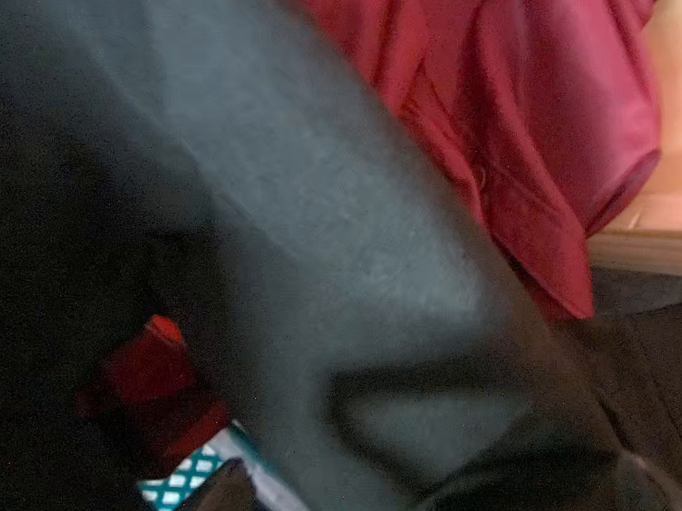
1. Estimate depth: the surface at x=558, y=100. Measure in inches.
Maybe 5.7 inches.
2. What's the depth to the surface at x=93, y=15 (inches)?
It's roughly 3.3 inches from the lens.
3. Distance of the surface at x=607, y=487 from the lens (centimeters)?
About 8.6 centimeters from the camera.
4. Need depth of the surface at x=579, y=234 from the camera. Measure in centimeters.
The camera is 14.7 centimeters from the surface at x=579, y=234.
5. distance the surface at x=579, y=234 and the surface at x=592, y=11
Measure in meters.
Roughly 0.078 meters.
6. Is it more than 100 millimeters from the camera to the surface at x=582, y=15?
yes
